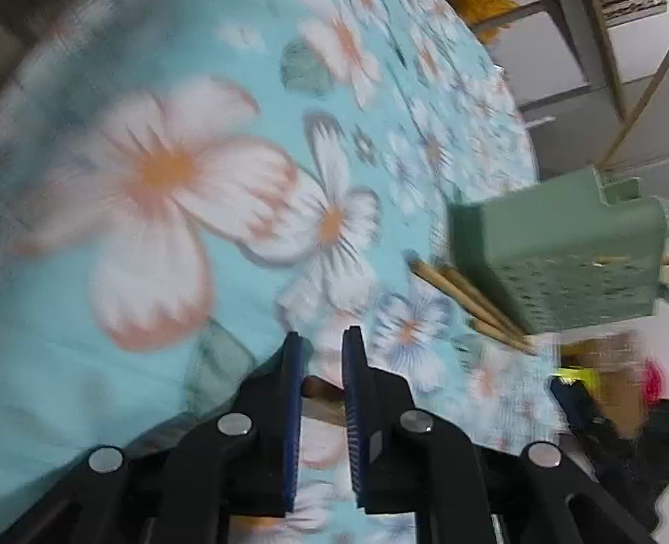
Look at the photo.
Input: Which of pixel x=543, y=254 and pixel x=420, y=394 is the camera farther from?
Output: pixel x=543, y=254
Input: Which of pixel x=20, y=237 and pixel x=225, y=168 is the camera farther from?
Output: pixel x=225, y=168
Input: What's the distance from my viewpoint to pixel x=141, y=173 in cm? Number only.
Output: 9.1
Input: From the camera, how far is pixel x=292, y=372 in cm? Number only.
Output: 10.2
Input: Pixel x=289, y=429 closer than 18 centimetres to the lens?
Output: yep
